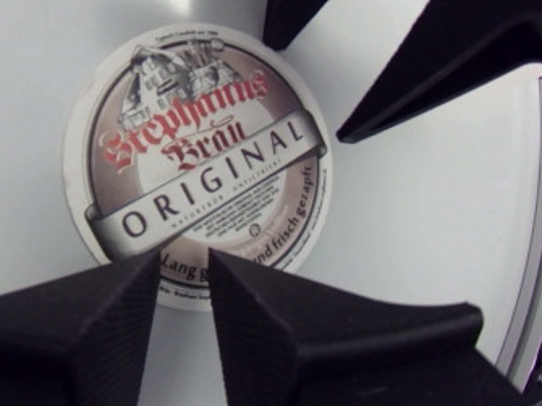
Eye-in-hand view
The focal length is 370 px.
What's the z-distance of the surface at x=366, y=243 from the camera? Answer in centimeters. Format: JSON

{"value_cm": 16.1}

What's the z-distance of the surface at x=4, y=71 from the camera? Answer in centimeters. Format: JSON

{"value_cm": 8.5}

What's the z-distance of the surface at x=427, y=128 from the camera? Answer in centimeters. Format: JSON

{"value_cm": 18.9}

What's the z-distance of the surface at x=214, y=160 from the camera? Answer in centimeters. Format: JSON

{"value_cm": 12.3}

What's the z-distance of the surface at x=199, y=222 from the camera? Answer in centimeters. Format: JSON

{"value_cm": 12.0}

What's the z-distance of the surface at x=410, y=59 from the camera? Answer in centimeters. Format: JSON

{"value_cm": 8.5}

